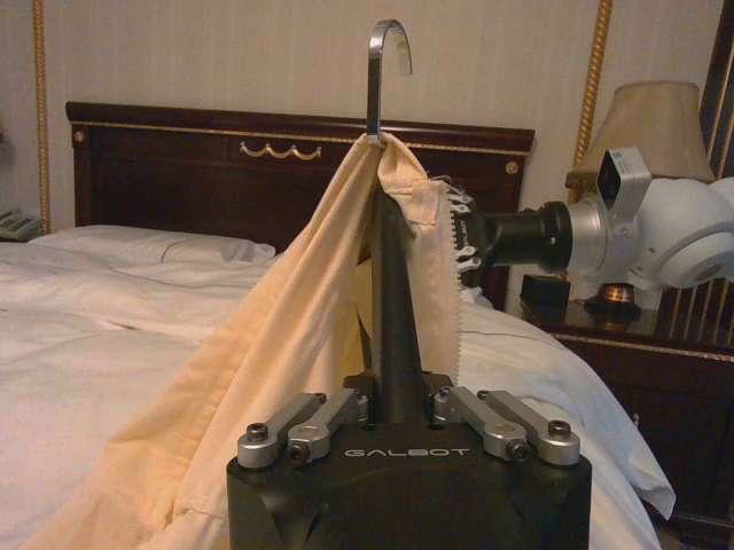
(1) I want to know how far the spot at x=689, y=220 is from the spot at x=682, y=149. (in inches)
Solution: 47.1 inches
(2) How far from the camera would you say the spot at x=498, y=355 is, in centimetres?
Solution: 79.2 centimetres
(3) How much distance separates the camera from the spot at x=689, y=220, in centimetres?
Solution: 37.5 centimetres
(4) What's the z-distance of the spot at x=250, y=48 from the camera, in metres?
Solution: 1.861 metres
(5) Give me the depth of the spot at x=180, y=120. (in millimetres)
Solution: 1892 millimetres
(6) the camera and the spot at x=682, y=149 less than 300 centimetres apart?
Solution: Yes
